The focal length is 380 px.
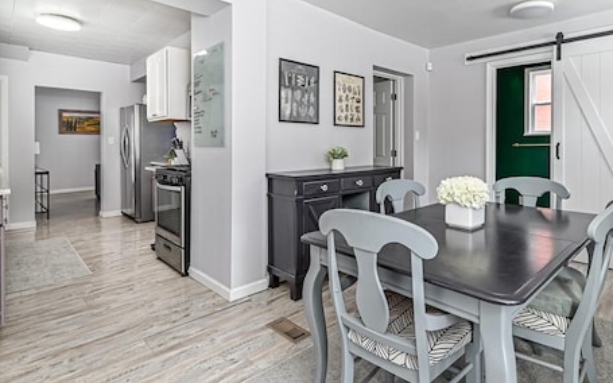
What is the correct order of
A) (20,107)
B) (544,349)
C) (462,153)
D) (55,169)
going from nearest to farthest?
(544,349) → (462,153) → (20,107) → (55,169)

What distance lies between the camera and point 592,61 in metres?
3.24

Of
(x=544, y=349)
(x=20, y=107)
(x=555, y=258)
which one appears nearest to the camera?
(x=555, y=258)

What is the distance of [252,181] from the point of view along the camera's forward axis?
307 cm

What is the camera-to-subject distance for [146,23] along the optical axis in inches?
165

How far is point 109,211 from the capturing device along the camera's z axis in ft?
21.8

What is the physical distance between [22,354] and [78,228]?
141 inches

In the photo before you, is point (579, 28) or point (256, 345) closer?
point (256, 345)

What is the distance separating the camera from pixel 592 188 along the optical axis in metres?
3.36

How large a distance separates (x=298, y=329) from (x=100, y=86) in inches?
217

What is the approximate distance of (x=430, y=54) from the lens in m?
4.73

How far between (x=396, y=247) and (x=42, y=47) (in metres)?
5.97

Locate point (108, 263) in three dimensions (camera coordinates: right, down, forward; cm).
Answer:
(-189, 68, 400)

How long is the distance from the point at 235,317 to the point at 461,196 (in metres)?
1.76

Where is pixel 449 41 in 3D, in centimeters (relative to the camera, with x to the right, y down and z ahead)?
(177, -186, 432)

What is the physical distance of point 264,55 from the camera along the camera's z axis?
9.96 feet

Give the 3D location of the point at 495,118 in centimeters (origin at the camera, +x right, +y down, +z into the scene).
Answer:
(224, -87, 414)

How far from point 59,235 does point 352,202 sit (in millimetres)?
3918

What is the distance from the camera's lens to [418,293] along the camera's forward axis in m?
1.18

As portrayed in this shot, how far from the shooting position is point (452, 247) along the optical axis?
1.50 meters

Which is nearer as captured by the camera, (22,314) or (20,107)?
(22,314)

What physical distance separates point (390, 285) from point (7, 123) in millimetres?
5878

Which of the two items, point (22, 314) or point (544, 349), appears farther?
point (22, 314)
